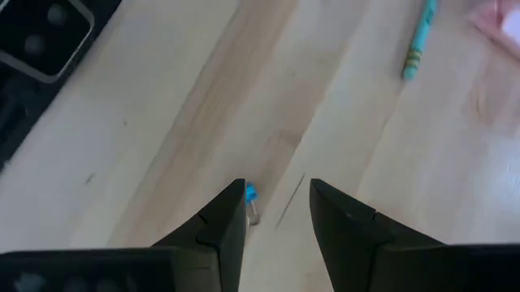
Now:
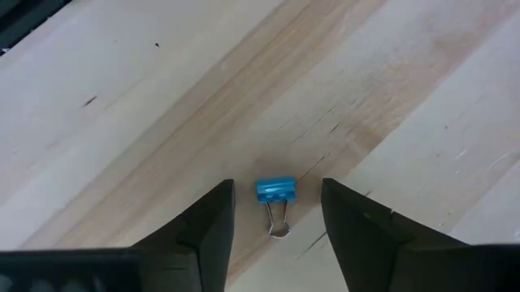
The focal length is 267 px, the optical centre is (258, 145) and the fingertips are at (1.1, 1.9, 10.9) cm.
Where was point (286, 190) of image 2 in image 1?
[252, 193]
